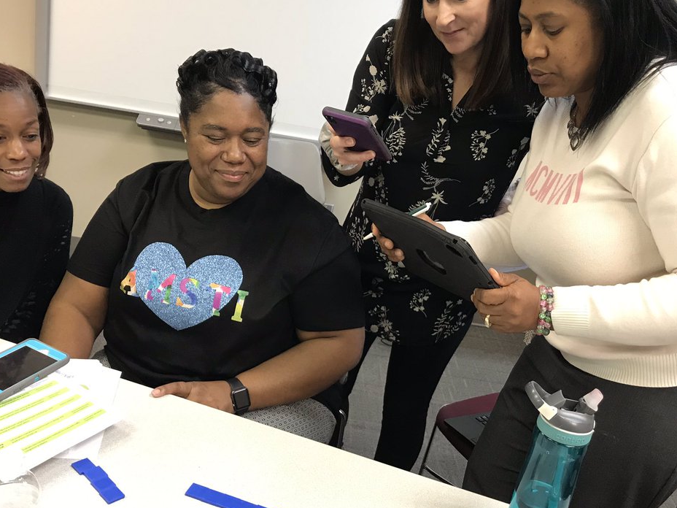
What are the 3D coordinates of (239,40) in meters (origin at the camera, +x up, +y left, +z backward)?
(0.96, 0.45, -3.09)

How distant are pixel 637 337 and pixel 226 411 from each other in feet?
2.60

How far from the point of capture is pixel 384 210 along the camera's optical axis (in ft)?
4.19

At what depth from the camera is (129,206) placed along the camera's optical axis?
1586 mm

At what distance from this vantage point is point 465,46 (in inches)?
58.5

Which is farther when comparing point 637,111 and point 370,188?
point 370,188

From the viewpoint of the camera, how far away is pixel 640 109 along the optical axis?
1053 mm

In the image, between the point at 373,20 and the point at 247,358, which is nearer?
the point at 247,358

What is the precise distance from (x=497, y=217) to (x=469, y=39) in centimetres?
39

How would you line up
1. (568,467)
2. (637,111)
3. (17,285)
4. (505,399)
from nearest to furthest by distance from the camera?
1. (568,467)
2. (637,111)
3. (505,399)
4. (17,285)

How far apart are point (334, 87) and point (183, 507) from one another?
7.87ft

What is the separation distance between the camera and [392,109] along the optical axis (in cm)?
167

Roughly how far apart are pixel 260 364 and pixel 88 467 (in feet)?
1.76

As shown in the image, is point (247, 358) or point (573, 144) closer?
point (573, 144)

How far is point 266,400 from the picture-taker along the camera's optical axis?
144 cm

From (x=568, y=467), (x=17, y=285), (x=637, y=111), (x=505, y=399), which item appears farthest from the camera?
(x=17, y=285)

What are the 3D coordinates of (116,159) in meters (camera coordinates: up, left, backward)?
(0.46, 1.09, -3.34)

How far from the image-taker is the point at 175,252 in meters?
1.51

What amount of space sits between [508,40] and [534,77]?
166mm

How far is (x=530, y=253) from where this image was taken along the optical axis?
1265 millimetres

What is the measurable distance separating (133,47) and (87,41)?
0.74 feet

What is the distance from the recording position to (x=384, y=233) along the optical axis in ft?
4.57

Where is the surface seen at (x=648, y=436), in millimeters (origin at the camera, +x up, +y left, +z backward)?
(-303, -515, -1132)
